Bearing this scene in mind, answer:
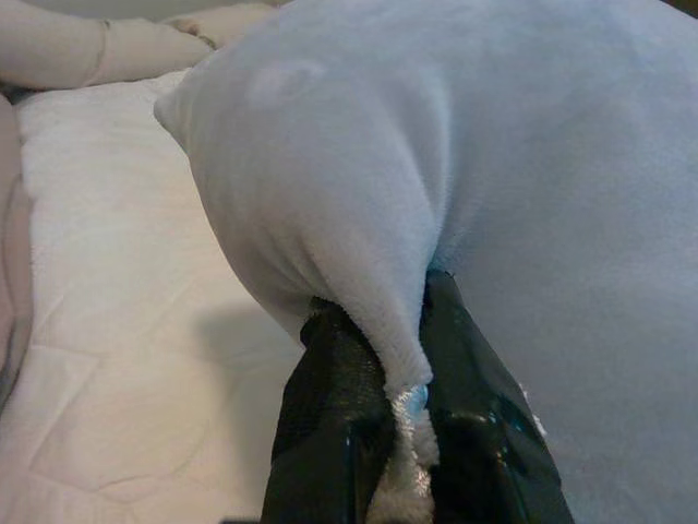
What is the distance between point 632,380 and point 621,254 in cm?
2.7

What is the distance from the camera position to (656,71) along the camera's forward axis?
0.360 ft

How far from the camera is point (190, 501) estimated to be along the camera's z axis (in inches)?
11.02

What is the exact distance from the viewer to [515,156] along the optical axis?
0.102 m

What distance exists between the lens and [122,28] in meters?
1.006

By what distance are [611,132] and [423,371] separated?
78 mm

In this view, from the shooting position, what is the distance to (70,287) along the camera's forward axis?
0.451 m

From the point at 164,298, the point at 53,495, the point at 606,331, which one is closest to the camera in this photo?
the point at 606,331

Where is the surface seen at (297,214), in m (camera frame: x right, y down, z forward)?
(-0.010, -0.009, 0.079)

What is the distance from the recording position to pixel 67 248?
509mm

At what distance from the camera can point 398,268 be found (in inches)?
2.71

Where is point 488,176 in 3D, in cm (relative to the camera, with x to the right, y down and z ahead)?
(3.0, -2.0, 10.0)

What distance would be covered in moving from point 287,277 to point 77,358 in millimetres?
363

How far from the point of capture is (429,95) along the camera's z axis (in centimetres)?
9.6

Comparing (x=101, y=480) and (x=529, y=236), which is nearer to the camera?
(x=529, y=236)

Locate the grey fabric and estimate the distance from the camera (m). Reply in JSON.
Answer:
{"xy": [402, 370], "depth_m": 0.062}

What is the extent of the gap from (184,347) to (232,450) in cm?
11.1

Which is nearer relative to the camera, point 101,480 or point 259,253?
point 259,253
